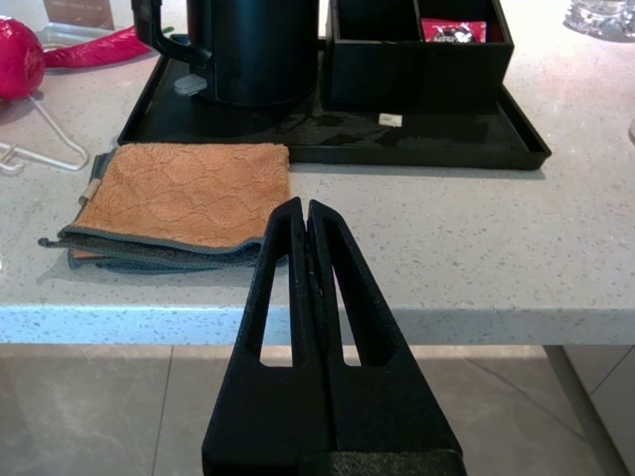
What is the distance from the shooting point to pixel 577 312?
31.7 cm

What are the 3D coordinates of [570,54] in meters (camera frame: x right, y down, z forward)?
(0.309, -0.226, 0.638)

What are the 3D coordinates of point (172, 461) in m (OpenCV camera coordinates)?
(-0.327, 0.505, 1.062)

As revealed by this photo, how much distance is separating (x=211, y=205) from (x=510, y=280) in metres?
0.201

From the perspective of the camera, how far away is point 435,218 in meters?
0.372

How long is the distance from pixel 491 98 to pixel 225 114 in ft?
0.860

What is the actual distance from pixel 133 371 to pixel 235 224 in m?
1.047

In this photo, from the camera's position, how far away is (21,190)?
1.158ft

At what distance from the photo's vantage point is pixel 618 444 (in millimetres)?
1134

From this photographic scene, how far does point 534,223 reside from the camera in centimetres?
37.7

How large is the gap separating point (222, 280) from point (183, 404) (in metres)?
0.977

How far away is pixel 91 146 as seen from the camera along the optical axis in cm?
40.9

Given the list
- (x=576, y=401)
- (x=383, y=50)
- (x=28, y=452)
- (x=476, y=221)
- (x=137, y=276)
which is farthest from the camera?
(x=576, y=401)

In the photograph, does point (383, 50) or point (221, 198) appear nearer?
point (221, 198)

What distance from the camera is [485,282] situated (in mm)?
324

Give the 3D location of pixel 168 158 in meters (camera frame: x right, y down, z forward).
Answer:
(-0.113, -0.061, 0.361)

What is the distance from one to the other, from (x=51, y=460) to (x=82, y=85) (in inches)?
36.44

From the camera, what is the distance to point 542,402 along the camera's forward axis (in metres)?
1.271

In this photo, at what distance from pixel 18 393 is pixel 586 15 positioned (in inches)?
53.75

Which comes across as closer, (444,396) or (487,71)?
(487,71)

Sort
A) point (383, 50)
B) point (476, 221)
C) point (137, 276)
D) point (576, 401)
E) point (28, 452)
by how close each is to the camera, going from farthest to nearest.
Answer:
point (576, 401), point (28, 452), point (383, 50), point (476, 221), point (137, 276)

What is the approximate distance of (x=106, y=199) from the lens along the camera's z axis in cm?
32.4
